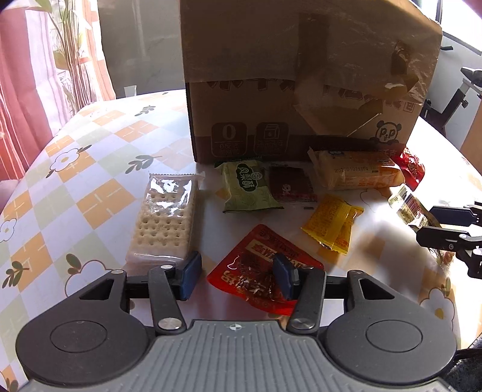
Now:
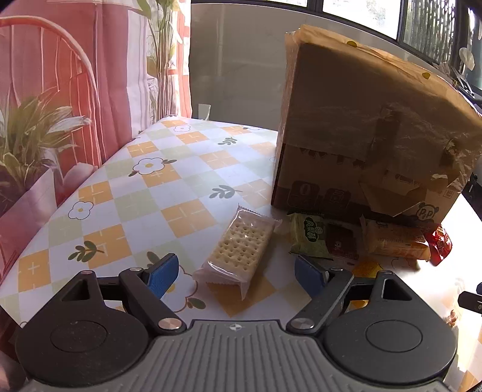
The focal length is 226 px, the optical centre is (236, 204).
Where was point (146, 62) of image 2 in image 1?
[53, 57]
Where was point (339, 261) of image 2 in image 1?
[292, 207]
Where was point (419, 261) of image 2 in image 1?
[393, 189]
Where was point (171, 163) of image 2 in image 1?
[86, 150]
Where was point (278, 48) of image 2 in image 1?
hidden
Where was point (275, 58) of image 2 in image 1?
hidden
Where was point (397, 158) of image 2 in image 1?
[335, 70]
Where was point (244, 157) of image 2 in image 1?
[163, 121]
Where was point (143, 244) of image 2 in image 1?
[62, 247]
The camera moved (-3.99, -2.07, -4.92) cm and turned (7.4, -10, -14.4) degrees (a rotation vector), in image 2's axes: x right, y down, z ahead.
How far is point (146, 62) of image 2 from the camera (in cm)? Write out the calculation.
In image 1: (53, 57)
Lens distortion: too large to triangulate
Depth by eye ≈ 45.4 cm
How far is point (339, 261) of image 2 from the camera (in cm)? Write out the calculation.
In image 1: (292, 207)
Lens distortion: too large to triangulate
Depth by eye ≈ 24.0 cm
